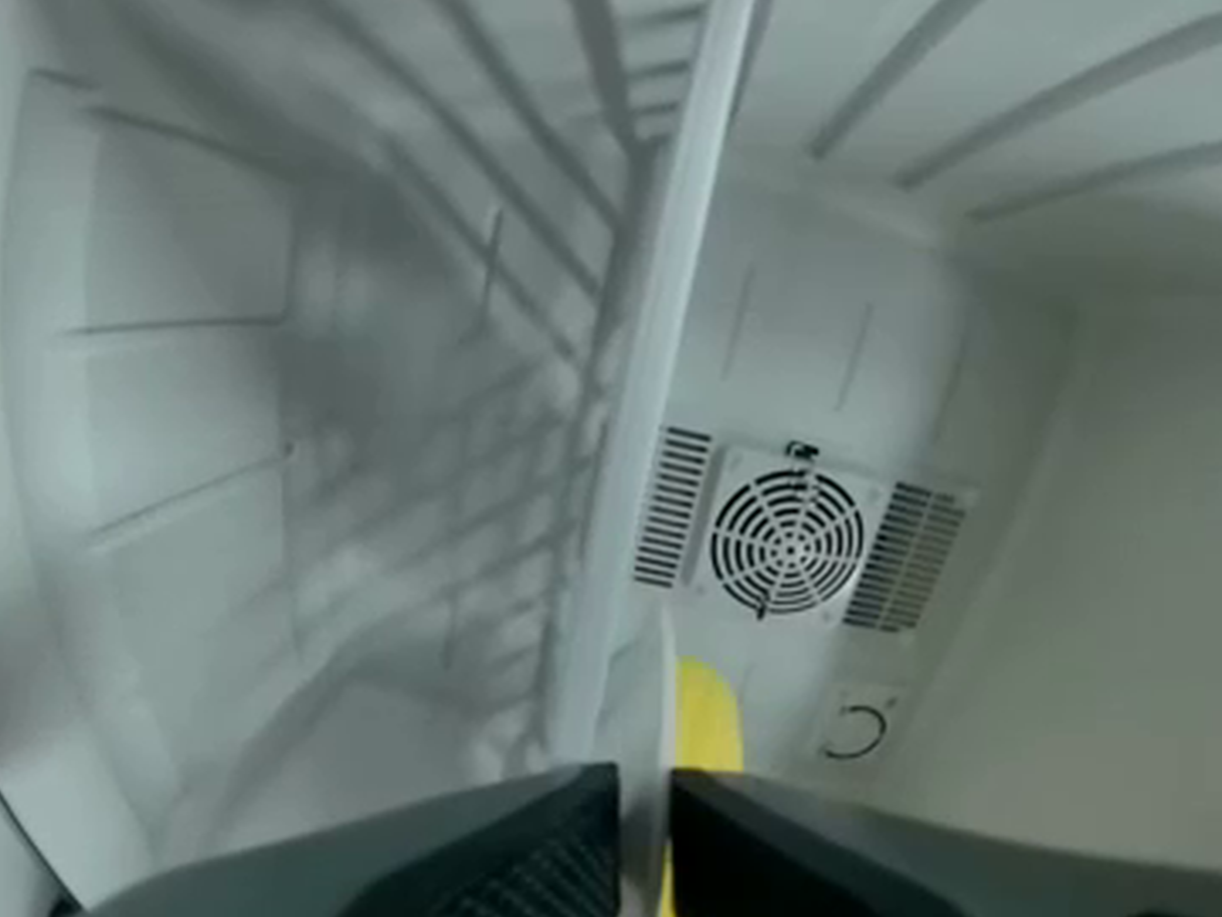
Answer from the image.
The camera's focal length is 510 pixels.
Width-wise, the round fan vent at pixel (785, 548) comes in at 8 centimetres.
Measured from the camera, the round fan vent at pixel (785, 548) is 26 centimetres away.
